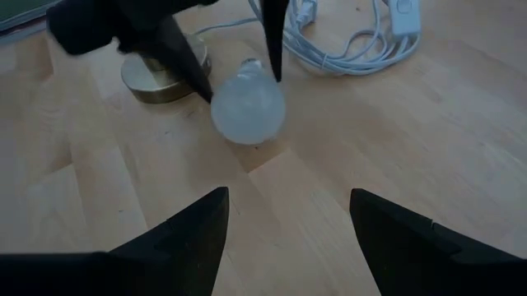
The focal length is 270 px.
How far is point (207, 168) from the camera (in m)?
0.227
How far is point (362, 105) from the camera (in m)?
0.243
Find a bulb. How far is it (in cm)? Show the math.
Location: (248, 108)
Endpoints: (221, 134), (275, 82)
Size in the image = √((275 − 221)² + (134 − 82)²) = 75 px
Real size ≈ 6.0 cm
Distance from the camera = focal length × real size / size in the image = 270 × 6.0 / 75 = 21.6 cm
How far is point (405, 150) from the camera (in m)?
0.211
